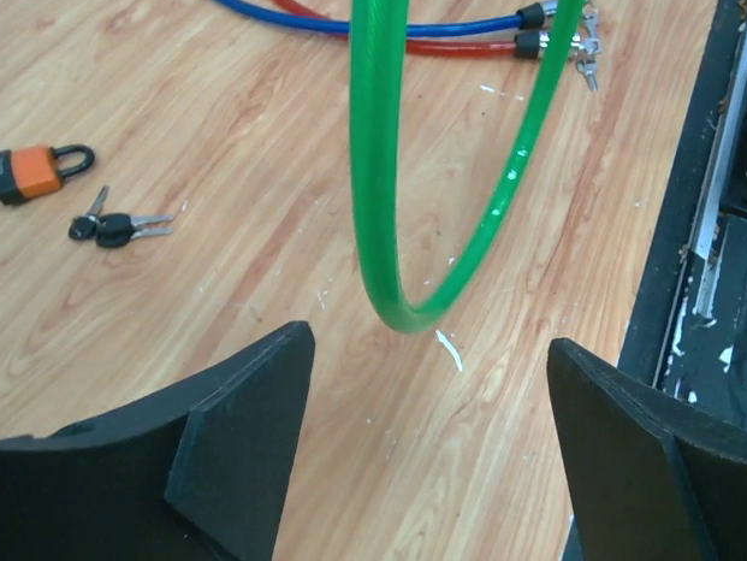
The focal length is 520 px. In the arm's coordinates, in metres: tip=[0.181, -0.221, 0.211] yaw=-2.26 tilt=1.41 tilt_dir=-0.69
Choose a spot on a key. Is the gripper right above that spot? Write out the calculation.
Key: pixel (82, 230)
Spot straight below the gripper: (426, 475)
Gap right in the picture ≈ -0.264 m
Gap up in the picture ≈ 0.166 m
Picture right, in the arm's axes = (cos(yaw), sin(yaw)) = (cos(-2.26), sin(-2.26)) = (-0.636, -0.772)
Picture up, in the arm's axes = (-sin(yaw), cos(yaw)) = (0.772, -0.636)
Move = gap right · picture right + gap up · picture up = -0.264 · (-0.636, -0.772) + 0.166 · (0.772, -0.636) = (0.296, 0.098) m
Goal = tip + move = (0.181, -0.221) + (0.296, 0.098) = (0.477, -0.123) m
Distance to move = √(0.296² + 0.098²) = 0.312 m
Lined up (within 0.02 m)? 0.312 ≥ 0.02, so no
